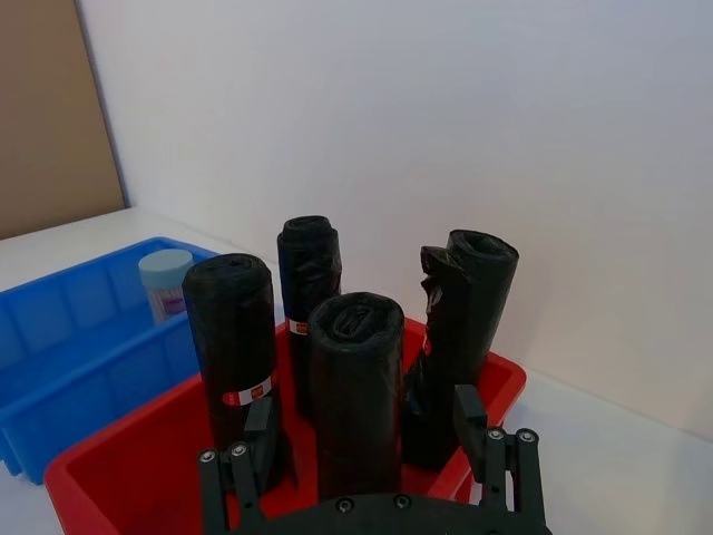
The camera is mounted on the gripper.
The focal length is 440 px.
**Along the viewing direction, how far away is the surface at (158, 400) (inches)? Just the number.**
11

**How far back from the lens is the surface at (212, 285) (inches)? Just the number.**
9

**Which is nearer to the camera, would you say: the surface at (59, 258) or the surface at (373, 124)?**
surface at (373, 124)

